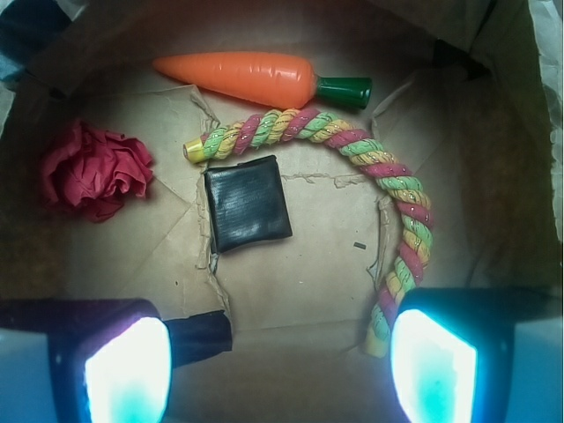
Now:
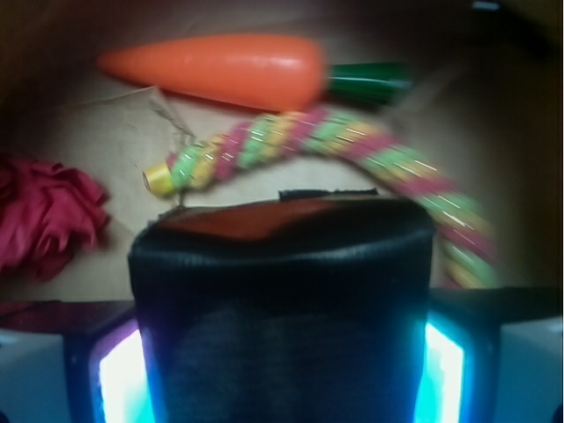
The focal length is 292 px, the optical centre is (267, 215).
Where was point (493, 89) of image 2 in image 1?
[446, 100]
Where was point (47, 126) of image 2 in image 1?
[110, 107]
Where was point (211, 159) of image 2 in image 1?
[233, 139]
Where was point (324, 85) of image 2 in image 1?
[316, 92]
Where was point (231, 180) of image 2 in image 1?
[244, 155]
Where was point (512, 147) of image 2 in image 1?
[458, 145]
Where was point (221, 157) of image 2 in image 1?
[240, 137]
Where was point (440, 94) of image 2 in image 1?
[403, 102]
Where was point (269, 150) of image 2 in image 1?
[273, 135]
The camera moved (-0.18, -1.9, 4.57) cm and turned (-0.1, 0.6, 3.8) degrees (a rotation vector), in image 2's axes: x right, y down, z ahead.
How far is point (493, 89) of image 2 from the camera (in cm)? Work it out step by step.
In image 1: (446, 100)
Lens distortion: too large to triangulate
Estimated depth ≈ 12.3 cm
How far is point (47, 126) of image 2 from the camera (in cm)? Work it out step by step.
In image 1: (110, 107)
Lens distortion: too large to triangulate
Estimated depth ≈ 12.3 cm
